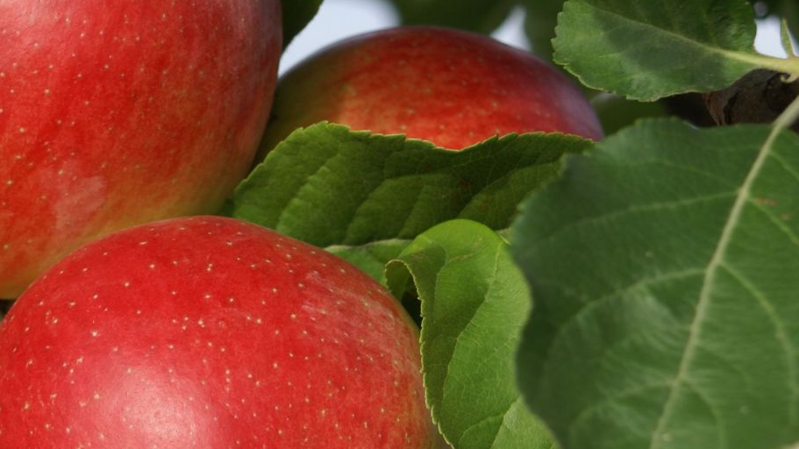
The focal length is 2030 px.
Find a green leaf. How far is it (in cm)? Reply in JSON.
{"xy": [390, 188], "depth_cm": 33.2}
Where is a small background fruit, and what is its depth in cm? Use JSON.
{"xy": [428, 90], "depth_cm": 36.4}
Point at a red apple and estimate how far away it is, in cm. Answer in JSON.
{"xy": [12, 27], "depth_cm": 32.1}
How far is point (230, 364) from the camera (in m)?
0.30
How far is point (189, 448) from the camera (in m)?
0.30
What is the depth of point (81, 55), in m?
0.32
